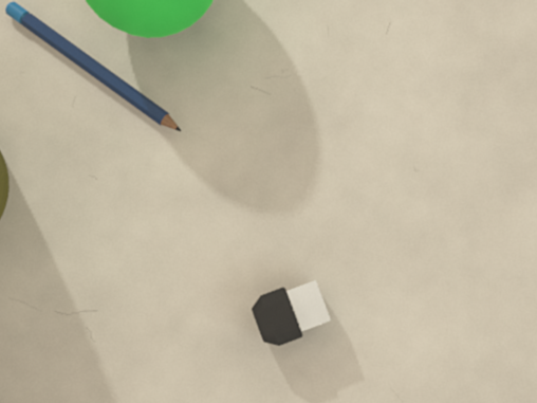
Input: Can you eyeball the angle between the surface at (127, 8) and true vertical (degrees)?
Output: about 27°
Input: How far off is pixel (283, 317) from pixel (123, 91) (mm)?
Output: about 133mm
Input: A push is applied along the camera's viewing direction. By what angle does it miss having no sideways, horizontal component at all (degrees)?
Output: about 10°
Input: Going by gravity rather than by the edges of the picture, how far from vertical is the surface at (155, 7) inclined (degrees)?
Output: about 27°
